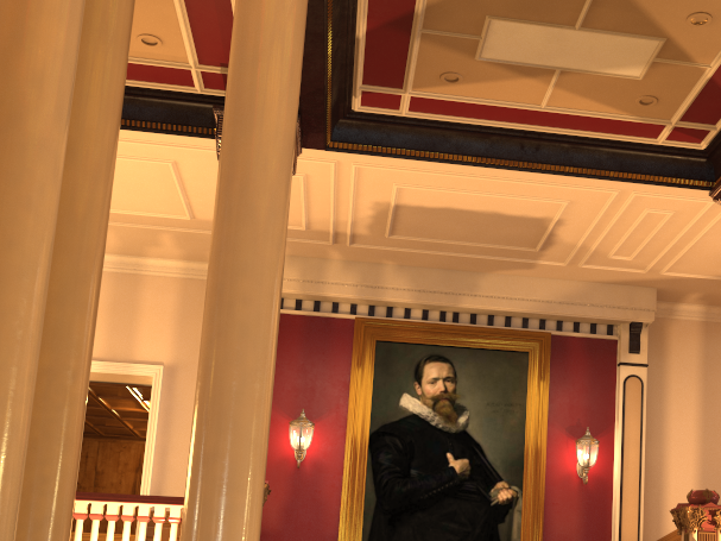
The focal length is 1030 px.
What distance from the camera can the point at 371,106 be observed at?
29.4 feet

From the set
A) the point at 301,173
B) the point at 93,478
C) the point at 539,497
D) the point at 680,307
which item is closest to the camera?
the point at 301,173

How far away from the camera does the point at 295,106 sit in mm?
5328

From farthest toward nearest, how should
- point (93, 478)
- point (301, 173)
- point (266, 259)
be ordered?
point (93, 478) → point (301, 173) → point (266, 259)

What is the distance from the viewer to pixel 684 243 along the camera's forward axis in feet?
38.0

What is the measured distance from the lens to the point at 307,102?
8349 mm

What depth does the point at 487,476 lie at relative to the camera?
12.7 meters

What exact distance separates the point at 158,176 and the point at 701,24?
5.86 m

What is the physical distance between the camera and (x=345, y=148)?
359 inches

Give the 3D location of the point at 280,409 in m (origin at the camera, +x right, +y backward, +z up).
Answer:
(-0.96, -12.91, -1.72)

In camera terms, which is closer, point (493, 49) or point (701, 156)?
point (493, 49)

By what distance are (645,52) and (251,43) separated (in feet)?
11.8

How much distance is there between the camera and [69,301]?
4.89 metres

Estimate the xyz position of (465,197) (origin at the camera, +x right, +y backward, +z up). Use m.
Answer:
(1.08, -10.91, 0.74)

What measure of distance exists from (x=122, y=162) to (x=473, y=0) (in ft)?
15.4

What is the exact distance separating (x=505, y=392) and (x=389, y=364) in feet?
5.03

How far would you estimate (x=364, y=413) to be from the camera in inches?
507

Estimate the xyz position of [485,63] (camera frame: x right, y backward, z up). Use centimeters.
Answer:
(94, -813, 155)

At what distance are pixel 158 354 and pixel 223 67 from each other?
558 cm

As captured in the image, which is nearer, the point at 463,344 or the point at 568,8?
the point at 568,8

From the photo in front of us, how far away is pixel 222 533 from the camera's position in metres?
4.56

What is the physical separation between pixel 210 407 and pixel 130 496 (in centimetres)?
468

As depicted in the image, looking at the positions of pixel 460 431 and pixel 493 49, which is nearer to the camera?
pixel 493 49
